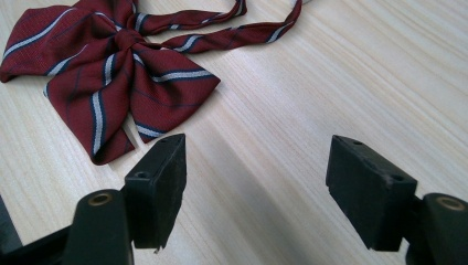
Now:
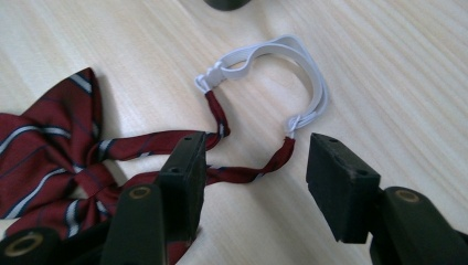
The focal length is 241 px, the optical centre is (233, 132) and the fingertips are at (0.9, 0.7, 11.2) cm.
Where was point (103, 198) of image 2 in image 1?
[138, 47]
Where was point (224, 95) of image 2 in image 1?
out of view
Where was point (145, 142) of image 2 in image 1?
[174, 16]
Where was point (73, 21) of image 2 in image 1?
out of view
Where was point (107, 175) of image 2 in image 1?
[141, 37]
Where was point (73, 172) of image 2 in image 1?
[114, 32]
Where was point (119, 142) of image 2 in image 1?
[153, 16]
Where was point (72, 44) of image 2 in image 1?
out of view
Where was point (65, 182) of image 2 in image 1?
[105, 41]
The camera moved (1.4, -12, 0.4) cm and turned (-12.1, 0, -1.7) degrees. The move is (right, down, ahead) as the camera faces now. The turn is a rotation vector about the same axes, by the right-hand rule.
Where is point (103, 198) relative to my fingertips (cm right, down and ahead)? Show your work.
Match in image 1: (138, 47)
Lens distortion: small
Without the rotation = (138, 47) rotated by (12.1, 0, 1.7) degrees = (131, -19)
Parallax in y = -19 - 198 = -217 px
Pixels from centre = -19 - 132 = -151 px
Depth = (focal length * move down - pixels from centre * move ahead) / parallax = (241 * (-12) - (-151) * 0.4) / (-217) = (-2892 - (-60.4)) / (-217) = -2831.6 / (-217) = 13.0 cm
Right of the camera = (x - centre x) * depth / focal length = (103 - 233) * 13.0 / 241 = -7.0 cm
Down from the camera = (y - centre y) * depth / focal length = (198 - 132) * 13.0 / 241 = 3.6 cm
From the fingertips = (right, down, depth) - fingertips = (-7.0, 3.6, 13.0) - (0.9, 0.7, 11.2) = (-7.9, 2.9, 1.8) cm
If I closed now, would that point be between the fingertips? no
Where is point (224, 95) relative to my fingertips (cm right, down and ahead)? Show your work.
Match in image 1: out of view, so can't triangulate
Depth ≈ 14.8 cm
Right of the camera = (x - centre x) * depth / focal length = (224 - 233) * 14.8 / 241 = -0.6 cm
Down from the camera = (y - centre y) * depth / focal length = (95 - 132) * 14.8 / 241 = -2.3 cm
From the fingertips = (right, down, depth) - fingertips = (-0.6, -2.3, 14.8) - (0.9, 0.7, 11.2) = (-1.5, -3.0, 3.6) cm
If I closed now, would that point be between the fingertips? no
